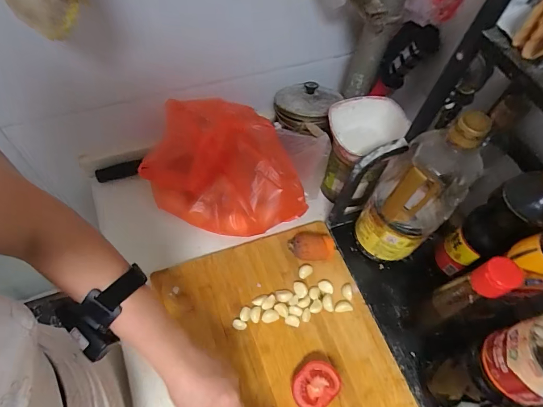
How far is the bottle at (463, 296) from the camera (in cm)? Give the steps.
Edge pixels: (405, 323), (518, 266)
Actual span: about 15.9 cm
Apparent span = sqrt((518 - 405)^2 + (323 - 266)^2) = 127 px
Focal length: about 340 px
Depth = focal length * actual span / apparent span = 340 * 15.9 / 127 = 42.6 cm
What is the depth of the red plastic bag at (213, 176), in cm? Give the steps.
Edge pixels: (138, 171), (297, 171)
Actual span: about 26.7 cm
Apparent span = 297 - 138 = 159 px
Depth = focal length * actual span / apparent span = 340 * 26.7 / 159 = 57.1 cm
